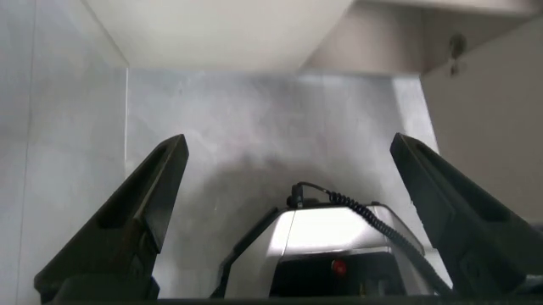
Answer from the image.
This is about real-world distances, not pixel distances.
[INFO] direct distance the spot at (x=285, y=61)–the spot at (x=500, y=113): 50.1 cm
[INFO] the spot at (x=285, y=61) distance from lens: 63.3 cm
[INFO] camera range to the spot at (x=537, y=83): 54.5 cm
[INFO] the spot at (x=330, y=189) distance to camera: 83.6 cm
